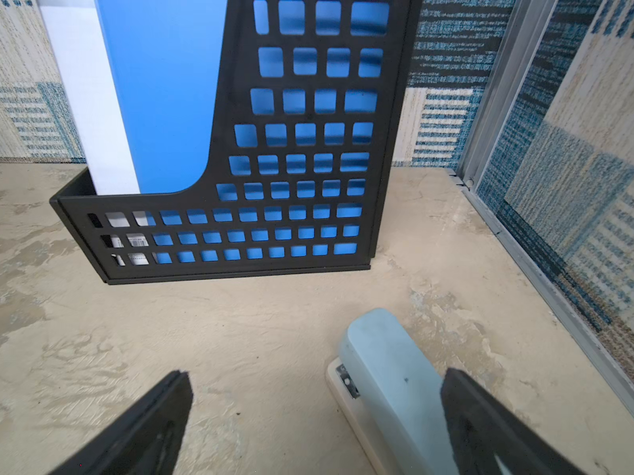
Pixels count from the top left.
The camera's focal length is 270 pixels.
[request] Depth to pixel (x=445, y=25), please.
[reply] 35.9 centimeters
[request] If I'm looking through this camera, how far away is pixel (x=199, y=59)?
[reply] 18.7 centimeters
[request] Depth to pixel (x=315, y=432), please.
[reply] 17.2 centimeters
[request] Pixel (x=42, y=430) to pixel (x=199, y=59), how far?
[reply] 24.9 centimeters
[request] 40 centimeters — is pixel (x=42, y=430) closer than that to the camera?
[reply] yes
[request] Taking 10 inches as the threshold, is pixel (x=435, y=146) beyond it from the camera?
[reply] yes
